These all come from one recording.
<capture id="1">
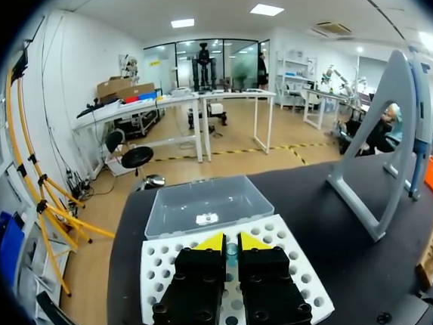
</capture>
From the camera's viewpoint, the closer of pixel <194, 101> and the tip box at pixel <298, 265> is the tip box at pixel <298, 265>.
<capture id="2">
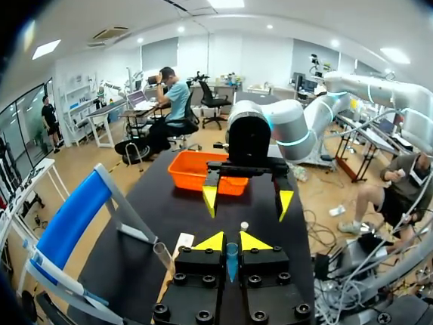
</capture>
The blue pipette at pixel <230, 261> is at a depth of 0.3 ft.
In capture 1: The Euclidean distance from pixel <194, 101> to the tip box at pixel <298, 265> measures 5.0 ft.
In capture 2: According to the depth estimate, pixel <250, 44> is 12.7 ft from the camera.
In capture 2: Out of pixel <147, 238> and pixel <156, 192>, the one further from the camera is pixel <156, 192>.
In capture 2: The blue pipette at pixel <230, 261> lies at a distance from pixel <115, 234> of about 1.7 ft.
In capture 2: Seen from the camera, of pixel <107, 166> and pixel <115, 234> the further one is pixel <107, 166>.
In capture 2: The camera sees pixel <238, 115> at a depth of 0.8 ft.
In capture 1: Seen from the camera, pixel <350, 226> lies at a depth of 0.6 ft.
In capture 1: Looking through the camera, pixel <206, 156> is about 6.4 ft away.
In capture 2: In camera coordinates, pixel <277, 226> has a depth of 1.5 ft.
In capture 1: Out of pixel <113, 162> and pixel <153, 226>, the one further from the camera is pixel <113, 162>.
